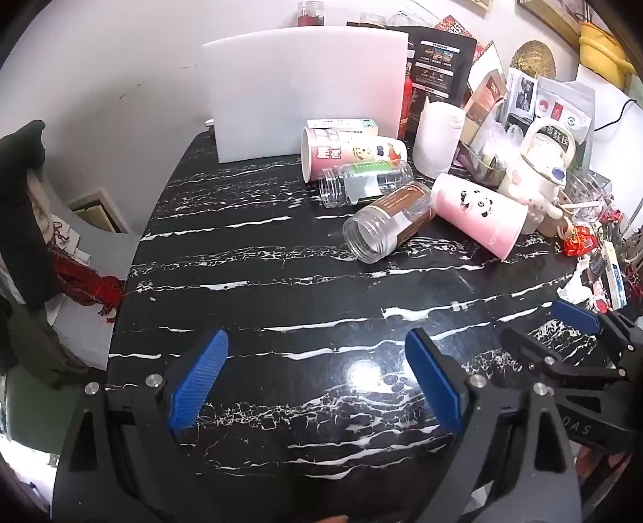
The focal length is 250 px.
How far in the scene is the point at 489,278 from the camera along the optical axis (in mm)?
271

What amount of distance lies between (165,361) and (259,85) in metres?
0.432

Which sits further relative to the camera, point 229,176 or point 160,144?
point 160,144

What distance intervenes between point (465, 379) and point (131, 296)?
0.357m

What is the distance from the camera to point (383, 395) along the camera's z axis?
0.198 meters

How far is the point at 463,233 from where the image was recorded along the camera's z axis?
320 mm

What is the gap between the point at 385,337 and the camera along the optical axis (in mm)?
234

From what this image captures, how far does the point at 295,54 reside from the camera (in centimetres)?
30.2

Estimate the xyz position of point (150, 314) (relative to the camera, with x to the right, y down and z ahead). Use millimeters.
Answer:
(-203, 70, 246)

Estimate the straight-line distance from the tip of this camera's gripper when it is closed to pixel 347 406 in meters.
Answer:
0.121

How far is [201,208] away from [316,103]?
0.265m

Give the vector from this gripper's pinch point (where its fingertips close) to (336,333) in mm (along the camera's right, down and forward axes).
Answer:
(19, 40, 108)

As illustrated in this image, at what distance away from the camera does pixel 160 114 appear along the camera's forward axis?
0.499 meters

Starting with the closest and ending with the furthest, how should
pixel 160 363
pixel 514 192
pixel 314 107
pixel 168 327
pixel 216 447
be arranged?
pixel 216 447 < pixel 160 363 < pixel 168 327 < pixel 514 192 < pixel 314 107

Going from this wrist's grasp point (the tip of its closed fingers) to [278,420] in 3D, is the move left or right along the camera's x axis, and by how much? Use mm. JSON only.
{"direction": "left", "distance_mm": 35}

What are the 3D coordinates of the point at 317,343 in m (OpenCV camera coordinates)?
(0.000, 0.084, 0.232)

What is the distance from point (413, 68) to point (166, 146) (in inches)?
26.73

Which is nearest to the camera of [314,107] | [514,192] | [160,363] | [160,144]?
[160,363]

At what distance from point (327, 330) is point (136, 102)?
0.752m

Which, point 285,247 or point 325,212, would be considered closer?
point 285,247

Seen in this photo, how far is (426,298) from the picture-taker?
258 millimetres

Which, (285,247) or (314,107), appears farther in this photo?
(314,107)

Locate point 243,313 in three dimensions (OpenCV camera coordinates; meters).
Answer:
(-0.079, 0.059, 0.252)

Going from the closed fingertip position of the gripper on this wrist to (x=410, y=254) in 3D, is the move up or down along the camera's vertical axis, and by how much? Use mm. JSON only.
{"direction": "up", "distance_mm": 39}

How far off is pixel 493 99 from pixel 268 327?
0.569 metres

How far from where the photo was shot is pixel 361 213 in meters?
0.262

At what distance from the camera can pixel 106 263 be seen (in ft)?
2.019
